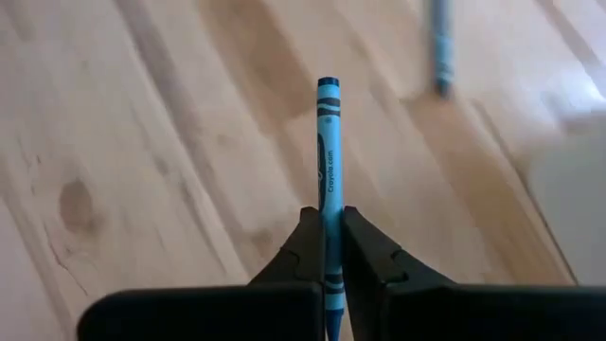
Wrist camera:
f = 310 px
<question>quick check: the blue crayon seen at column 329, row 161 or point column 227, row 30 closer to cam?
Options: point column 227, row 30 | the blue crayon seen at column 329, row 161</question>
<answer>the blue crayon seen at column 329, row 161</answer>
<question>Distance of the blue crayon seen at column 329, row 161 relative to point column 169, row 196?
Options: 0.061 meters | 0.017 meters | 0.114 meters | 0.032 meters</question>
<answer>0.114 meters</answer>
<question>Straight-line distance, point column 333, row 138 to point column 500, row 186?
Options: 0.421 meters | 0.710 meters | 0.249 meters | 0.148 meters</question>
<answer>0.148 meters</answer>
